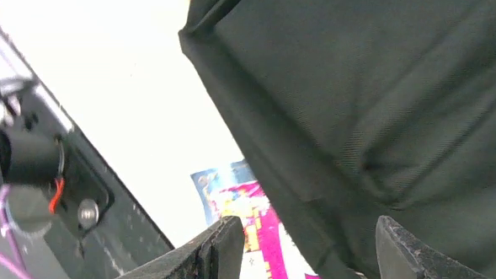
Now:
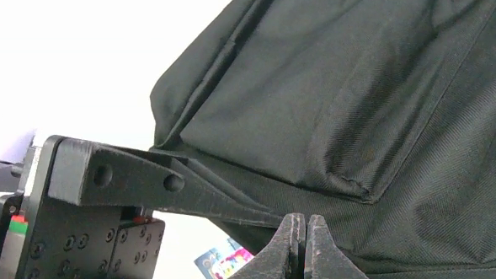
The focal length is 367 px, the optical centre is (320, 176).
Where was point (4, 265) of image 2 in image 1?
moved
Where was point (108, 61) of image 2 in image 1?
out of view
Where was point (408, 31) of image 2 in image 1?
out of view
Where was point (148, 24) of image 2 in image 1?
out of view
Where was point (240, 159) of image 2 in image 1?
[273, 92]
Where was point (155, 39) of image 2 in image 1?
out of view
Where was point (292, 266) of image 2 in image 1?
on the gripper
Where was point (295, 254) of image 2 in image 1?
on the gripper
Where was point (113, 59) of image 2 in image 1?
out of view
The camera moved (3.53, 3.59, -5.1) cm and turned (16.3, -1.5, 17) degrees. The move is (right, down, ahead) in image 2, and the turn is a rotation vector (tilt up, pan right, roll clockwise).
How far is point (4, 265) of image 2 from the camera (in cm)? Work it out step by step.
Match in image 1: it moved, so can't triangulate
Depth by eye ≈ 12.4 cm
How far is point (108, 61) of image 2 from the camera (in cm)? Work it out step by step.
Match in image 1: out of view, so can't triangulate
Depth by eye ≈ 54.1 cm
